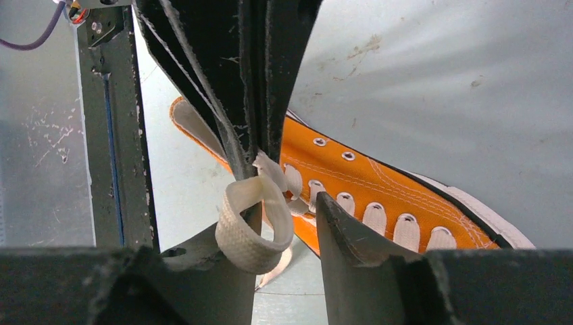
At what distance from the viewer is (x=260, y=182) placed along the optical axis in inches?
4.15

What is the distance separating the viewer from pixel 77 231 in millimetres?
414

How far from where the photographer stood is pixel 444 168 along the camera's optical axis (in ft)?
0.59

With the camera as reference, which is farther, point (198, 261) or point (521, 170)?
point (521, 170)

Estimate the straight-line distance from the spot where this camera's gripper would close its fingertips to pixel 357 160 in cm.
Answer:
5.1

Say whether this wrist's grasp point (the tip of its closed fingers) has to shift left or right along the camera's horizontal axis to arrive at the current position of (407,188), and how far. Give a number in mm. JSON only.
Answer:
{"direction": "right", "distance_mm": 65}

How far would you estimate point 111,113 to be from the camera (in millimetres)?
371

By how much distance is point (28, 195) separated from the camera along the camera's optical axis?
50.7 cm

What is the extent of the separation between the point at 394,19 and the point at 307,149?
10.9 centimetres

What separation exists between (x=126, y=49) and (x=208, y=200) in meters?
0.22

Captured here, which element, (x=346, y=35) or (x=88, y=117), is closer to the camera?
(x=346, y=35)

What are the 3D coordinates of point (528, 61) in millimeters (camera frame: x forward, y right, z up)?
(160, 133, 56)

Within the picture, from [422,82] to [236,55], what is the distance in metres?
0.15

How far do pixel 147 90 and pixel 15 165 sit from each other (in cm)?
41.0

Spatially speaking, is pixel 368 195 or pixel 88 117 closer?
pixel 368 195

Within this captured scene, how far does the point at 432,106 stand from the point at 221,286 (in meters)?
0.17

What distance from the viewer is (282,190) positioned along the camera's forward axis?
118mm

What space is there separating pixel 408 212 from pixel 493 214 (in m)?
0.04

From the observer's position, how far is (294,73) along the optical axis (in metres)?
0.09

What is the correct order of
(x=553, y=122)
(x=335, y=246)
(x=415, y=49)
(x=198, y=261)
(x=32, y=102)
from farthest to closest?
(x=32, y=102), (x=415, y=49), (x=553, y=122), (x=335, y=246), (x=198, y=261)

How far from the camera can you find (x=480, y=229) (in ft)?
0.46

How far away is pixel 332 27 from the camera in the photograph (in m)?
0.22

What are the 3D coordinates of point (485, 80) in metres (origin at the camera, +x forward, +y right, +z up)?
(0.170, 0.116, 0.048)

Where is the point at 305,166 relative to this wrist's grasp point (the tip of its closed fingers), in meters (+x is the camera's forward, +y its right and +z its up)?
(0.026, 0.011, 0.016)

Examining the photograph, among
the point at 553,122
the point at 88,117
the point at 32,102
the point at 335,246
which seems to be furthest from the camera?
the point at 32,102

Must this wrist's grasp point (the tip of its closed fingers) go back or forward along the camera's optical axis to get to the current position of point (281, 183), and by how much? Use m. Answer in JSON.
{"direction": "back", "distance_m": 0.032}

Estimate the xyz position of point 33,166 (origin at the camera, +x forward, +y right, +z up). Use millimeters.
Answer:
(495, -440, -6)
